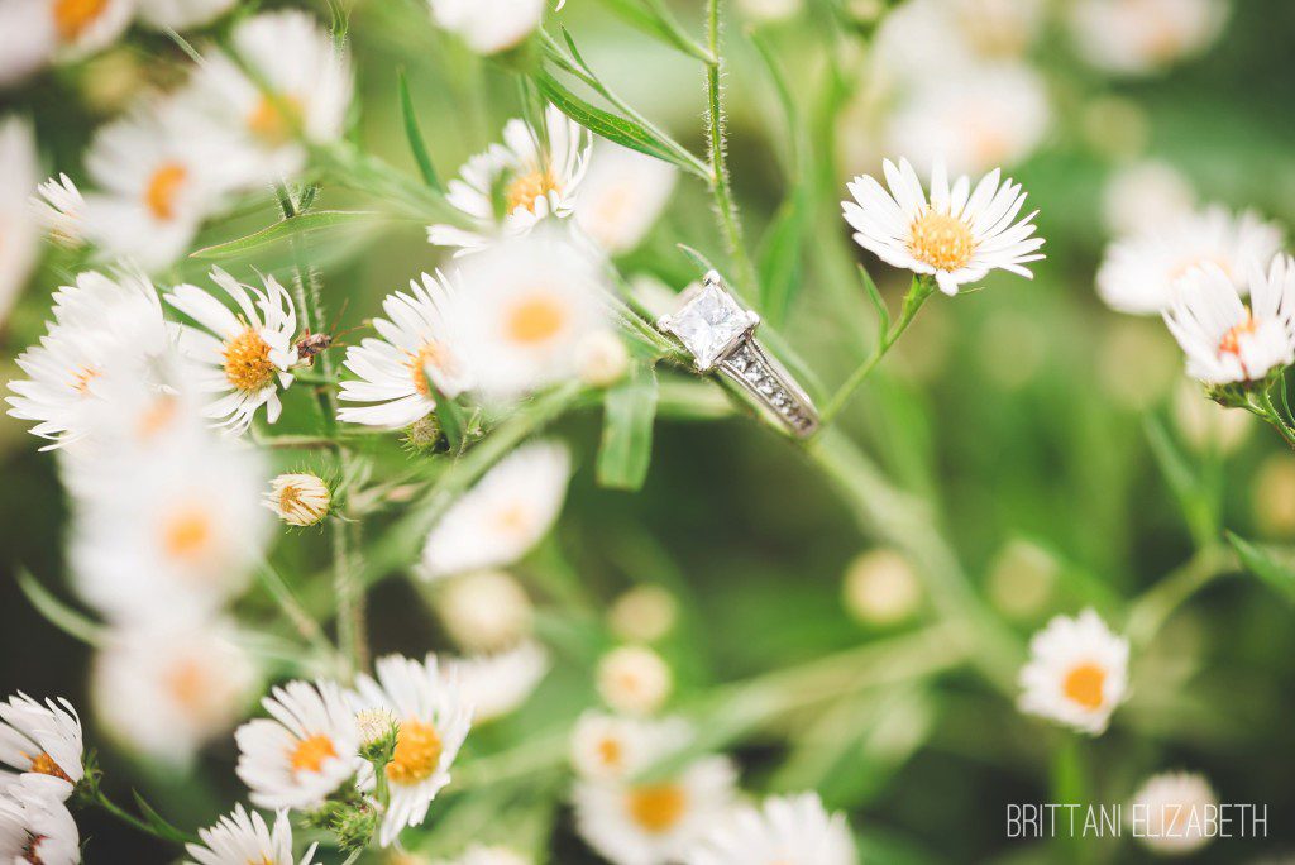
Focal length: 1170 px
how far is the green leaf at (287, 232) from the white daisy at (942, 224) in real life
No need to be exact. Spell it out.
Two inches
